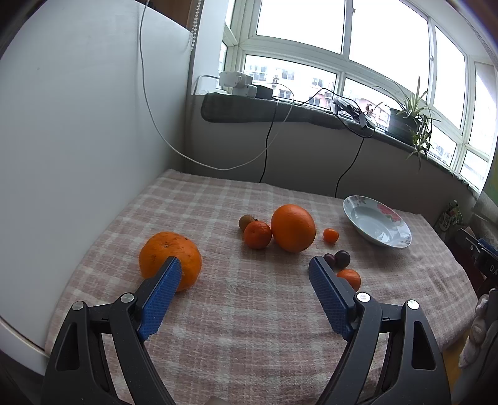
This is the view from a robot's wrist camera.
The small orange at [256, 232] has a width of 4.0 centimetres.
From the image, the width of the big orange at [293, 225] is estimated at 6.0 centimetres.
